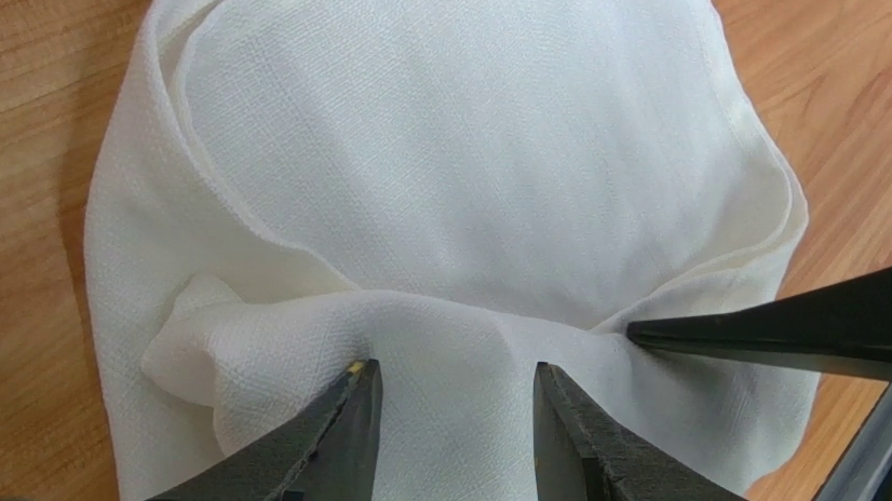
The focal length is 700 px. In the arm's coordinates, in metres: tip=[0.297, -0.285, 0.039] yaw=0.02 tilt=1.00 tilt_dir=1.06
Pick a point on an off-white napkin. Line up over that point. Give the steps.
Off-white napkin: at (456, 108)
Going straight down, the gripper lands at: (410, 372)
Offset right in the image ≈ 0.022 m
Offset up in the image ≈ 0.066 m
Image right, in the arm's axes = (cos(yaw), sin(yaw)) = (cos(0.02), sin(0.02)) = (1.000, 0.020)
Image up, in the arm's axes = (-sin(yaw), cos(yaw)) = (-0.020, 1.000)
Move = offset right · image right + offset up · image up = 0.022 · (1.000, 0.020) + 0.066 · (-0.020, 1.000) = (0.021, 0.066) m
New position = tip + move = (0.297, -0.285) + (0.021, 0.066) = (0.318, -0.219) m
Distance to move = √(0.021² + 0.066²) = 0.069 m
Lined up before the move (within 0.02 m)? 0.069 ≥ 0.02, so no
